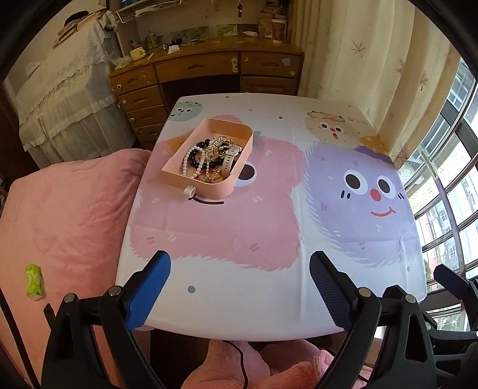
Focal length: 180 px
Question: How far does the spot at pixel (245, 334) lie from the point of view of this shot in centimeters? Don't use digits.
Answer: twenty-three centimetres

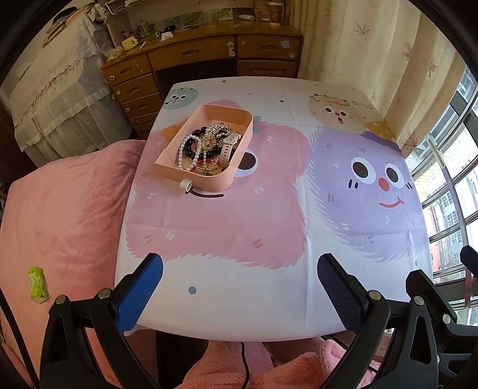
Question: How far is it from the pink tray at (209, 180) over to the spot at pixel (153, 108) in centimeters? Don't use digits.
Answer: one hundred twelve centimetres

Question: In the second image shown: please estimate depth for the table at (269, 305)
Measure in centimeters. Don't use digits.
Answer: twenty-four centimetres

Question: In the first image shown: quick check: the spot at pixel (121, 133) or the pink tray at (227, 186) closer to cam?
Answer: the pink tray at (227, 186)

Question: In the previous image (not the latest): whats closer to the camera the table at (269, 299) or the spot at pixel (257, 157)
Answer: the table at (269, 299)

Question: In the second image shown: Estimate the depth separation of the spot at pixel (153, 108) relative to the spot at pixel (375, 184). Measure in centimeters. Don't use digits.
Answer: seventy-four centimetres

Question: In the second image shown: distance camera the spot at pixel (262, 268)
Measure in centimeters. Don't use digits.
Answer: twenty-six centimetres

